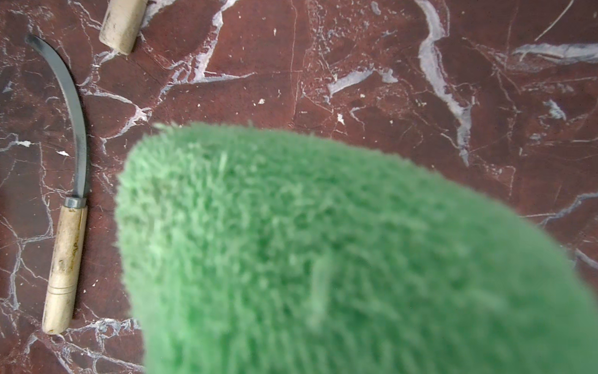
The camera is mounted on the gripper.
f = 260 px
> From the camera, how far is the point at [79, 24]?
~23.1 cm
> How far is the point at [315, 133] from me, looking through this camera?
~20.6 cm
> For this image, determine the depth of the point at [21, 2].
~23.9 cm
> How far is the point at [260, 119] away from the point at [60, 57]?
~21.7 cm
